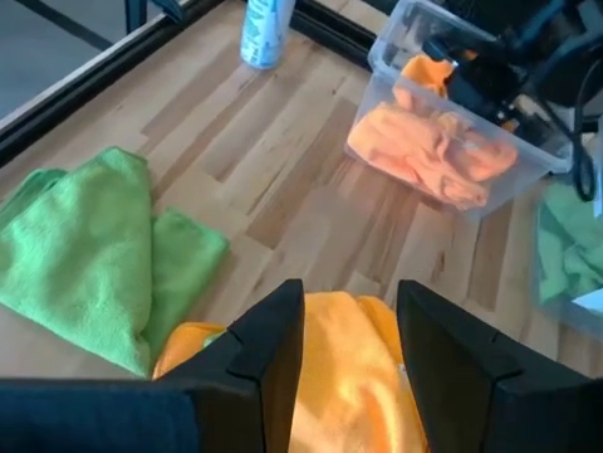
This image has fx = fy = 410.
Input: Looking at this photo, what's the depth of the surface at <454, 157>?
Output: About 47.8 centimetres.
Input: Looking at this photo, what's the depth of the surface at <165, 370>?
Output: About 34.8 centimetres.
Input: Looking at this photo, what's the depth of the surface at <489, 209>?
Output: About 52.3 centimetres.
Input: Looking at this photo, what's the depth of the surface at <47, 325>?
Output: About 33.5 centimetres.
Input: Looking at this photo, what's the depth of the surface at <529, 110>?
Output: About 45.0 centimetres.
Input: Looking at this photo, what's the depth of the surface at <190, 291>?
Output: About 38.8 centimetres.
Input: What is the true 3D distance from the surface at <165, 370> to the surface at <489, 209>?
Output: About 42.7 centimetres.
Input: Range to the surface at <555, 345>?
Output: About 47.6 centimetres.
